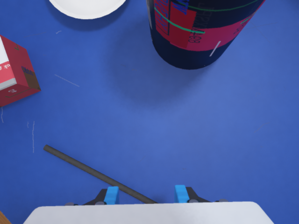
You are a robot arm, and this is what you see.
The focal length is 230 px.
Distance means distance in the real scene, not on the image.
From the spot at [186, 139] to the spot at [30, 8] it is 182 mm.
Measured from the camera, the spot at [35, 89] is 198 mm away.
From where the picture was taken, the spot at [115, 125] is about 200 mm away.
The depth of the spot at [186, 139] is 196 mm.
